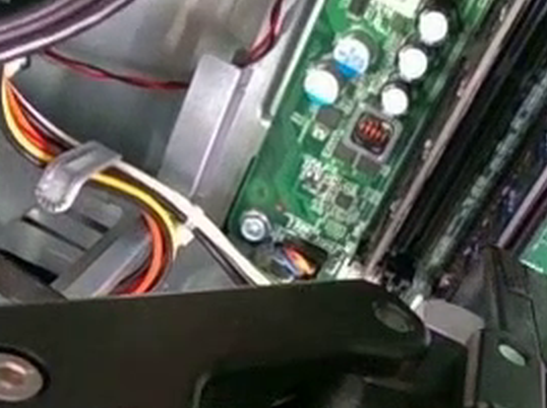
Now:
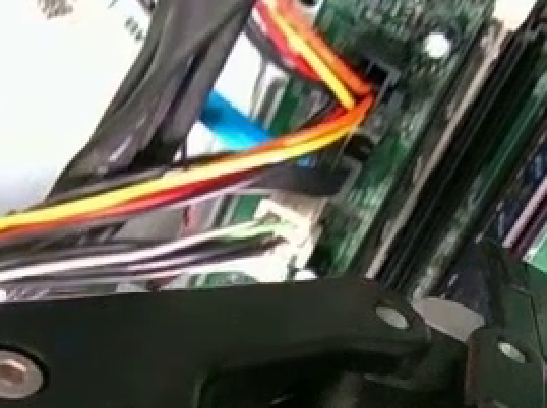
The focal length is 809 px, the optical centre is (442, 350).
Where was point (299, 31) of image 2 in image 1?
out of view
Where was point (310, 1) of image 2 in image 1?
out of view
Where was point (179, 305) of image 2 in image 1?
on the gripper
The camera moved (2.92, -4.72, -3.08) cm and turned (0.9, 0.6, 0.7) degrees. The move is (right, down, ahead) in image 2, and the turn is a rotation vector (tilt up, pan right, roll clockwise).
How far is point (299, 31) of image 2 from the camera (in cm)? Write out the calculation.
In image 1: out of view, so can't triangulate
Depth by eye: about 13.8 cm
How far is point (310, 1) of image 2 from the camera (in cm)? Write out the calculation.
In image 1: out of view, so can't triangulate
Depth by eye: about 17.4 cm
